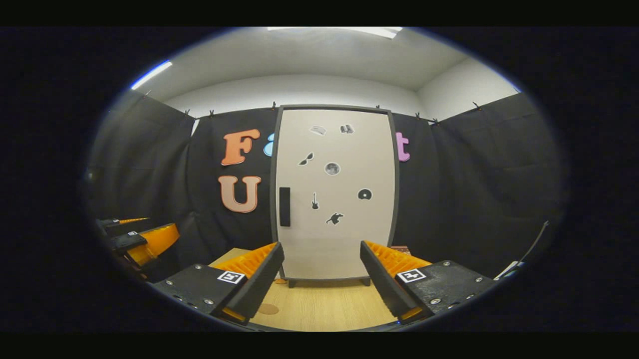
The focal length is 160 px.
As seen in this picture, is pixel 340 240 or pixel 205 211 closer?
pixel 340 240

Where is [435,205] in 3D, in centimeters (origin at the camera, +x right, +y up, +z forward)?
(95.0, -20.8, 105.7)

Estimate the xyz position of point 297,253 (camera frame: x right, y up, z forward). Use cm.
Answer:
(-8.0, -27.9, 51.0)

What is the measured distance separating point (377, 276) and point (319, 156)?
0.446m

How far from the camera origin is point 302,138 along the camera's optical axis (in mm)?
503

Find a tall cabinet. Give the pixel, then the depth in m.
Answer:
(334,149), 0.501 m

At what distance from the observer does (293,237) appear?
0.500m

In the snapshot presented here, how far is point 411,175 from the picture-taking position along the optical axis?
1.093 metres

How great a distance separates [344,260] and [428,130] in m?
1.346

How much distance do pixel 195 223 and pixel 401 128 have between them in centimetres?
179.0

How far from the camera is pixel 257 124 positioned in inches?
39.83

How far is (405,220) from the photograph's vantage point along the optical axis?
1073 mm

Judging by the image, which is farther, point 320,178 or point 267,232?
point 267,232

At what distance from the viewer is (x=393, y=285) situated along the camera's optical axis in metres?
0.067

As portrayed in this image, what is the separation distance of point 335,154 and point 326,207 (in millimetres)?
195

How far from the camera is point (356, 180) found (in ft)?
1.629

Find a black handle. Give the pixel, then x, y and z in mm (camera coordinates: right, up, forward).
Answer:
[284,207], at (-109, -82, 473)

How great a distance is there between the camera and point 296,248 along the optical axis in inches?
19.96
